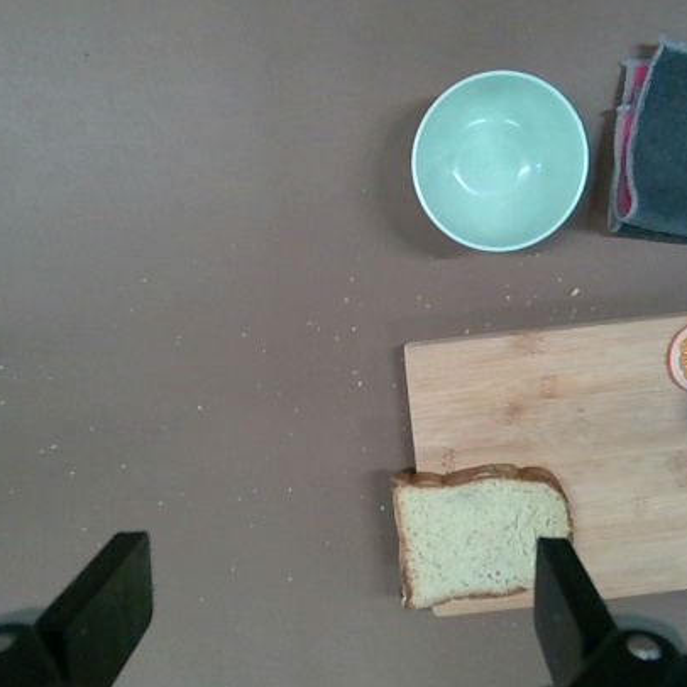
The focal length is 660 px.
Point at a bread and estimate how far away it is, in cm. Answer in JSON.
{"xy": [472, 523], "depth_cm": 51.9}
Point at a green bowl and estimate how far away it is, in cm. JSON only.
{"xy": [498, 163], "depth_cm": 47.9}
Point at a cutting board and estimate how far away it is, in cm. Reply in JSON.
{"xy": [581, 403], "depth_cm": 52.0}
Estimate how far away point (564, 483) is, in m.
0.533
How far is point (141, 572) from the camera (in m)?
0.143
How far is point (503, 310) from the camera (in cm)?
51.9
